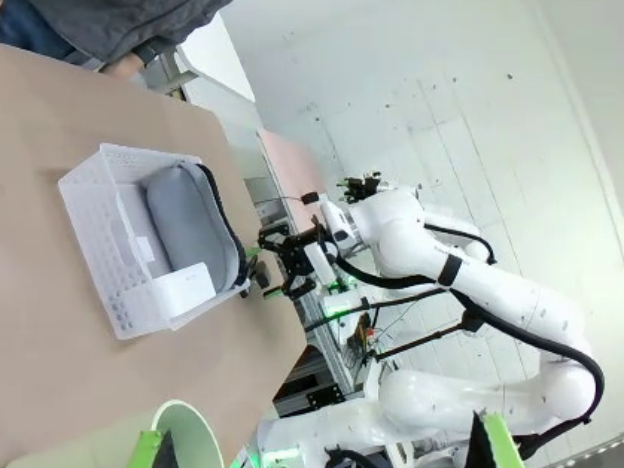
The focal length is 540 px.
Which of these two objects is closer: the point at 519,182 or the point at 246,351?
the point at 246,351

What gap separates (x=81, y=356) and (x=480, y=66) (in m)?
3.137

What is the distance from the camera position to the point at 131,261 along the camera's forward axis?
54.1 centimetres

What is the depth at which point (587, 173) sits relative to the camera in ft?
10.006

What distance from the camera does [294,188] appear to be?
222.4 cm

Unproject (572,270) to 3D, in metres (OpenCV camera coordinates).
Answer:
(1.655, 0.208, 3.153)

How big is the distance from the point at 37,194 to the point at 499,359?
3289mm

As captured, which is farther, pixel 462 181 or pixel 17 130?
pixel 462 181

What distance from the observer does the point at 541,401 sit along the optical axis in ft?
2.919

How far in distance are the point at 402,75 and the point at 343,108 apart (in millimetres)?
429

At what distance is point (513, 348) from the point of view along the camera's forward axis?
10.760 ft

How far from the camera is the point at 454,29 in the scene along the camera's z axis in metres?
3.114

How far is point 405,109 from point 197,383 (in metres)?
2.848

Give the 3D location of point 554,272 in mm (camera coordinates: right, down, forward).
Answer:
(1536, 219, 3178)

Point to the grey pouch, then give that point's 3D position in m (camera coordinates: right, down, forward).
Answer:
(186,213), at (-0.171, -0.029, 0.728)

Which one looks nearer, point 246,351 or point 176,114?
point 246,351

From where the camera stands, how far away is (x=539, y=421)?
0.891m

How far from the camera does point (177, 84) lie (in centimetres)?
141.4
